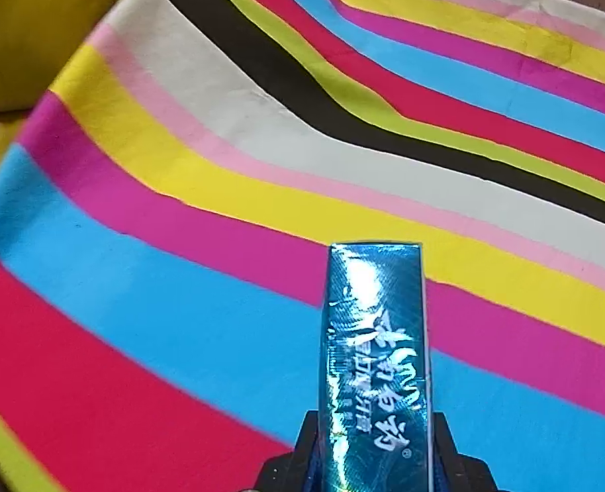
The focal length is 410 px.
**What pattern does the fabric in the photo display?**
The fabric displays wide stripes in several bright colours.

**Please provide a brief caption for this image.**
Shiny box held above a colourful striped cloth

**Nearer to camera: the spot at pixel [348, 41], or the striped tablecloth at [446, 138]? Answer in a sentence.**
Between the spot at pixel [348, 41] and the striped tablecloth at [446, 138], the lens is nearest to the striped tablecloth at [446, 138].

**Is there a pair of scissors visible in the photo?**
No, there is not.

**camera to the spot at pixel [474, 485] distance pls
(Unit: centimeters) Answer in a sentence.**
The scene depth at the spot at pixel [474, 485] is 7.2 centimetres.

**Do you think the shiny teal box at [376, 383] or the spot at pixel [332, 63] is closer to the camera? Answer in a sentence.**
Out of the shiny teal box at [376, 383] and the spot at pixel [332, 63], closest to the camera is the shiny teal box at [376, 383].

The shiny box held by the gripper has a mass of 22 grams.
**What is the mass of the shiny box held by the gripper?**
The shiny box has a mass of 22 grams.

